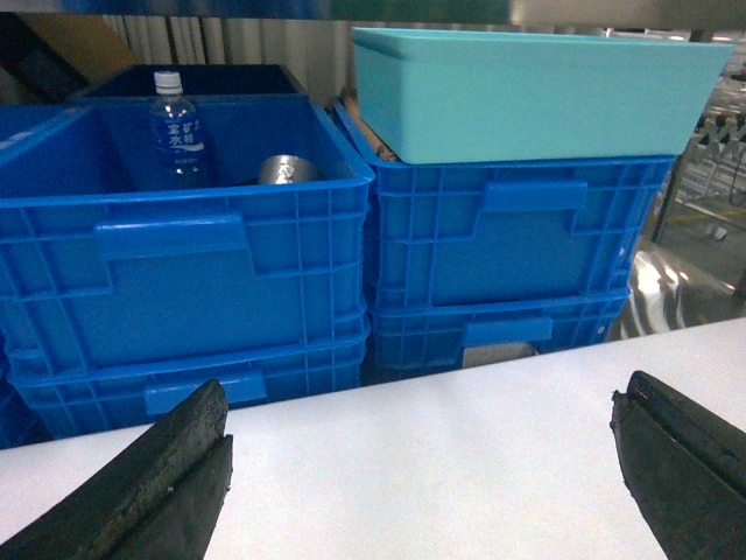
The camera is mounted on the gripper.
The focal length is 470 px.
Input: how far ahead along the gripper direction is the pale turquoise box located at (535, 88)
(in centimetres)
Output: roughly 36.2 cm
Input: Tell me how to nudge the arm so it's aiming right at the pale turquoise box located at (535, 88). (in centimetres)
Output: right: 12.4 cm, up: 1.3 cm
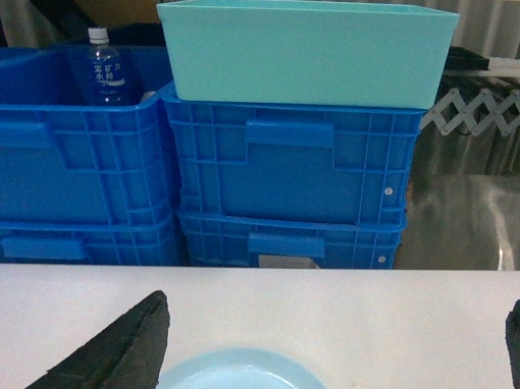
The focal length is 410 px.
Input: how far ahead along the gripper direction is the turquoise box
(in centimetres)
Output: roughly 39.6 cm
Input: Tell me how to nudge the arm so it's aiming right at the turquoise box. (in centimetres)
Output: left: 1.0 cm, up: 0.7 cm
